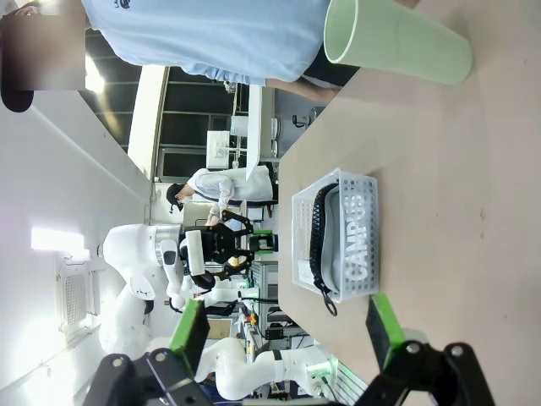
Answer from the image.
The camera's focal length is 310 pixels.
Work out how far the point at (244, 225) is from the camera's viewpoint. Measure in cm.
The distance between the lens and the point at (244, 225) is 61.2 cm.

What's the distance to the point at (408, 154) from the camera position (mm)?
Relative to the camera, the point at (408, 154) sits at a depth of 402 mm.

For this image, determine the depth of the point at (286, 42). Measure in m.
In camera coordinates, the point at (286, 42) has a depth of 0.592 m.

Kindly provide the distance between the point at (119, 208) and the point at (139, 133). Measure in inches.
Between the point at (119, 208) and the point at (139, 133), the distance is 81.8 in.

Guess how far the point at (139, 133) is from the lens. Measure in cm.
The estimated depth of the point at (139, 133) from the camera is 553.4 cm.

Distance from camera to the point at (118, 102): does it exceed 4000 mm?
yep

